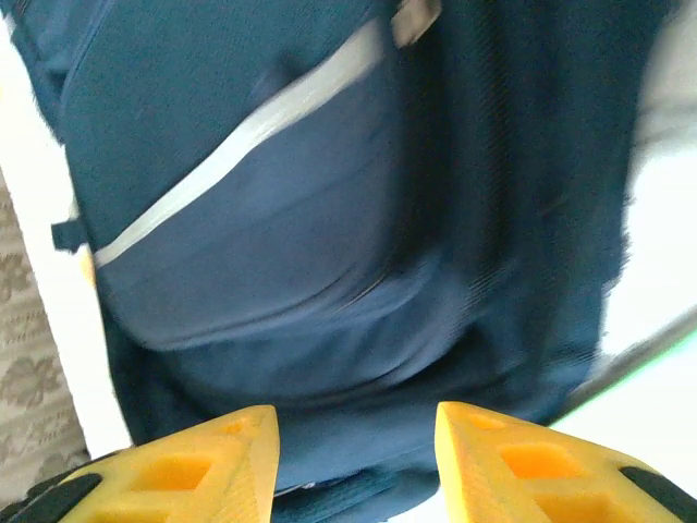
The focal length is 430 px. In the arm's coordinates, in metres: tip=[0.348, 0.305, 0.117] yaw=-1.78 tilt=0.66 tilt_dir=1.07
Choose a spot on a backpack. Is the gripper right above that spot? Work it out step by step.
Backpack: at (327, 240)
Spot straight below the gripper: (489, 308)
Error right in the picture ≈ -0.052 m
Error up in the picture ≈ 0.026 m
Picture right, in the arm's axes = (cos(yaw), sin(yaw)) = (cos(-1.78), sin(-1.78)) = (-0.208, -0.978)
Picture up, in the arm's axes = (-sin(yaw), cos(yaw)) = (0.978, -0.208)
Move = error right · picture right + error up · picture up = -0.052 · (-0.208, -0.978) + 0.026 · (0.978, -0.208) = (0.036, 0.045) m
Goal = tip + move = (0.348, 0.305) + (0.036, 0.045) = (0.384, 0.350) m
Length of the move = √(0.036² + 0.045²) = 0.058 m
Lined up (within 0.02 m)? 0.058 ≥ 0.02, so no
